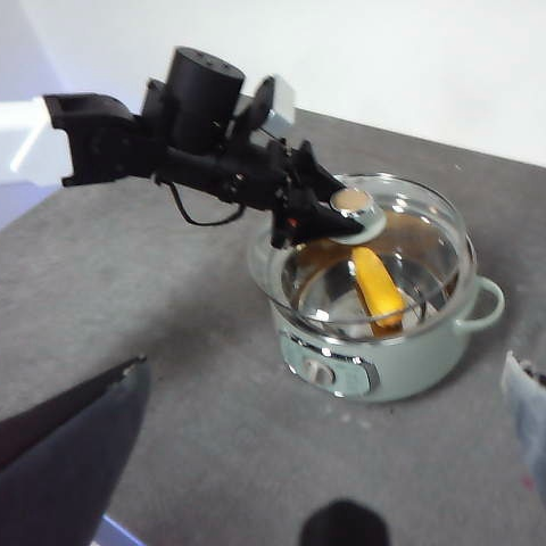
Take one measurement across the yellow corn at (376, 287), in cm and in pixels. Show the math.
Physical size ~ 4.1 cm
Endpoints: (361, 293), (393, 282)
Size in pixels = sqrt((393 - 361)**2 + (293 - 282)**2) = 34 px
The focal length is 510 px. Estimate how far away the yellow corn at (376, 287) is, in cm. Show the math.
Depth = focal length * physical size / size in pixels = 510 * 4.1 / 34 = 61.5 cm
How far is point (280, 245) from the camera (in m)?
0.542
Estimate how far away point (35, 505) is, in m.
0.084
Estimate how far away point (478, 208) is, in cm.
80.6
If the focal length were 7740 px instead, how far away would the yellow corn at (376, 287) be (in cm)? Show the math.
Depth = focal length * physical size / size in pixels = 7740 * 4.1 / 34 = 933.4 cm
